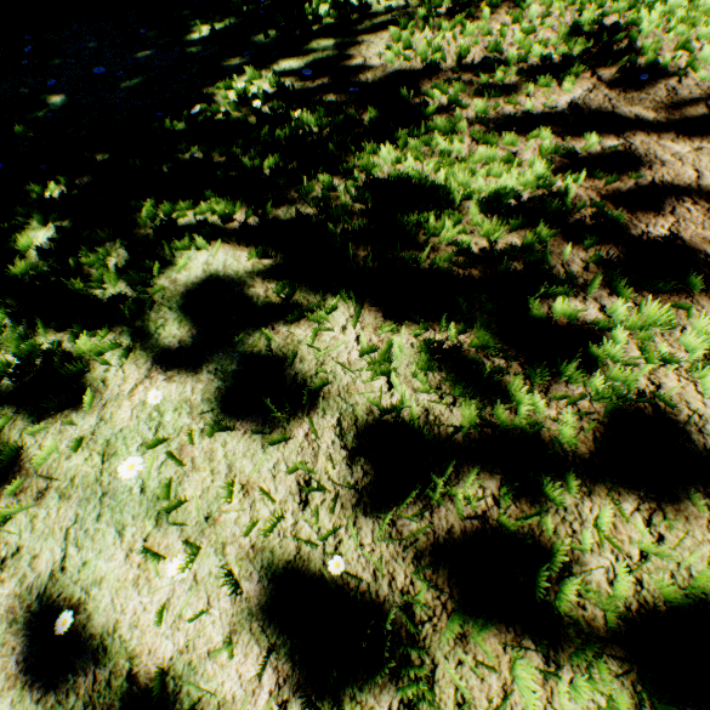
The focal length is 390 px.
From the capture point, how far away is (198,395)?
1.67m

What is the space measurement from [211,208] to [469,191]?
4.78 feet

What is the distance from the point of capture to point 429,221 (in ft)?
6.90

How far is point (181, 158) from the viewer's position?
2675mm

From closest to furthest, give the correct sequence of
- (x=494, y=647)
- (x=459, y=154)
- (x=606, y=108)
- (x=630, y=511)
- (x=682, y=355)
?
(x=494, y=647), (x=630, y=511), (x=682, y=355), (x=459, y=154), (x=606, y=108)

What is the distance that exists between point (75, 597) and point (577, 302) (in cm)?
229

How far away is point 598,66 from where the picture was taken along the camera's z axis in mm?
2807

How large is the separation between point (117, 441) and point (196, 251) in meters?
1.09

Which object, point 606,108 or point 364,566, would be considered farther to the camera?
point 606,108

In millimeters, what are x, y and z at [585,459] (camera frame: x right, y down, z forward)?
(816, 370, 1407)

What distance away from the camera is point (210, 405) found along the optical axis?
164cm

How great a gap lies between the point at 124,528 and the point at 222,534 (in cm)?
38

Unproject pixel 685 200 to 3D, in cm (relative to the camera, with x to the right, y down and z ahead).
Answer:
(175, -82, 209)

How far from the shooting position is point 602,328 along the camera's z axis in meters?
1.67

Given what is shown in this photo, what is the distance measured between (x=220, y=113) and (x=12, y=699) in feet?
11.2

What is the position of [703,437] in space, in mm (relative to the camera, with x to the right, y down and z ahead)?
(1271, 301, 1458)

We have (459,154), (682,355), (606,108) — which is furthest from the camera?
(606,108)

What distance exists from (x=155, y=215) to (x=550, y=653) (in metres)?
2.75

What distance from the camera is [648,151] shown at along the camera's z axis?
7.62 feet

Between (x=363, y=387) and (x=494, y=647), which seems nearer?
(x=494, y=647)

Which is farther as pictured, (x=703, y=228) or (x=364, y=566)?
(x=703, y=228)

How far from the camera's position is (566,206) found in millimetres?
2054

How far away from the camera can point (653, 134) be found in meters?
2.40
